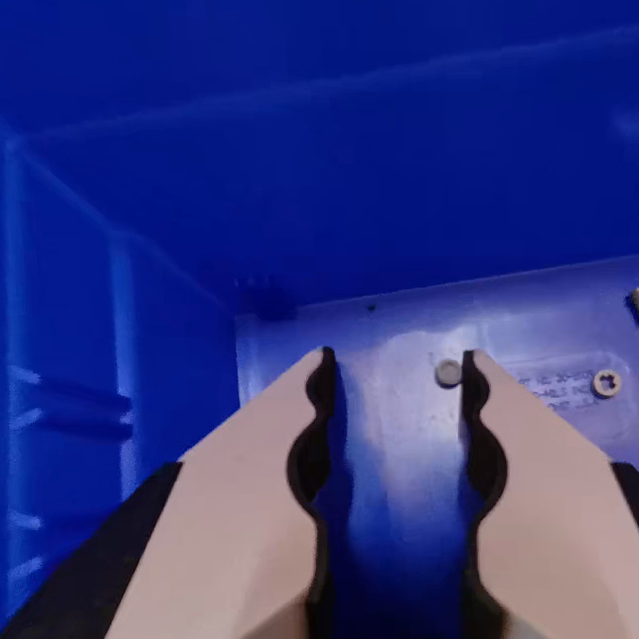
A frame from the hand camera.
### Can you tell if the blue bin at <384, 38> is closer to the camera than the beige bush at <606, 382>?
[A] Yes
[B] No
A

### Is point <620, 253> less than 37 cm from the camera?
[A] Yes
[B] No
A

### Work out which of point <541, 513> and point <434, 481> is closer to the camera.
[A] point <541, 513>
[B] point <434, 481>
A

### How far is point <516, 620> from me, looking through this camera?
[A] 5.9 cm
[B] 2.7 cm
A

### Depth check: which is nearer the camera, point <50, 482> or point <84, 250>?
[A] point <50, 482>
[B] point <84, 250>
A

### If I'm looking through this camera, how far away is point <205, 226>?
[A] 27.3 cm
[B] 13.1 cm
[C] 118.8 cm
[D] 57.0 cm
B

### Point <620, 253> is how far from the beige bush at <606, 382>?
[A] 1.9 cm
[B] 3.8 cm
B

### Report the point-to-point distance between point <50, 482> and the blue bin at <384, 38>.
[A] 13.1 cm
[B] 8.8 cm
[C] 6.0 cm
B

